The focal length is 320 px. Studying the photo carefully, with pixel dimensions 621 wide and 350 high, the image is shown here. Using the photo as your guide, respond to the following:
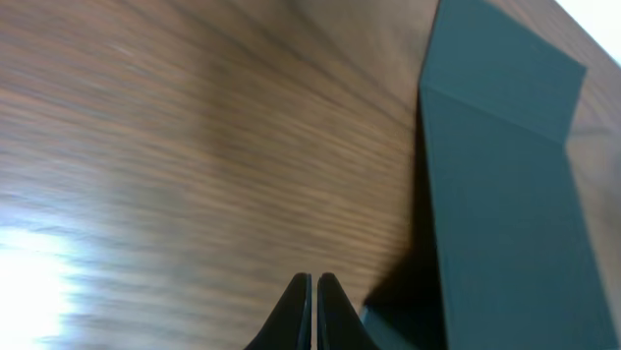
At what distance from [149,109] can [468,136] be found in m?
0.21

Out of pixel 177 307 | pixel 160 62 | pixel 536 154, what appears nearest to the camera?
pixel 160 62

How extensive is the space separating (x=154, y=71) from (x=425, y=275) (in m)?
0.24

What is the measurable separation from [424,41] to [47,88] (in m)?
0.22

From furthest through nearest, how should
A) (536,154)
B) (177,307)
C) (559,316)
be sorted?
(536,154) → (559,316) → (177,307)

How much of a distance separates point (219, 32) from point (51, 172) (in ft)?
0.34

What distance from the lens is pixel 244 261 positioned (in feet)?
0.62

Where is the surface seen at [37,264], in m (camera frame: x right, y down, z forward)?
(-0.126, 0.042, 0.147)

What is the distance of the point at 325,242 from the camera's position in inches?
8.38

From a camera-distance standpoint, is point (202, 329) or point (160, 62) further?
point (202, 329)

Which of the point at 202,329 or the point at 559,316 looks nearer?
the point at 202,329

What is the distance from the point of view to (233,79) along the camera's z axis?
0.558 ft

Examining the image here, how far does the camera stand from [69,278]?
15.3cm

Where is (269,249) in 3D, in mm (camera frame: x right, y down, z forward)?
(-25, 46, 196)

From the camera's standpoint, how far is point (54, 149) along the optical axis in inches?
5.60

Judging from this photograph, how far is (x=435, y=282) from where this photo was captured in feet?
0.88

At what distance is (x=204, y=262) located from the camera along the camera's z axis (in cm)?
18.0

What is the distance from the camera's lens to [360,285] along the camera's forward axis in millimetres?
232

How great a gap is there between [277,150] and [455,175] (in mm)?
120

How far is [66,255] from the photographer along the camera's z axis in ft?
0.49

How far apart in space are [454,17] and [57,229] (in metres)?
0.27

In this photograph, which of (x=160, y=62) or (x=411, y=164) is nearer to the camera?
(x=160, y=62)

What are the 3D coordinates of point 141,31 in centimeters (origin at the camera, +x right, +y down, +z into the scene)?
(-7.9, -6.7, 14.9)
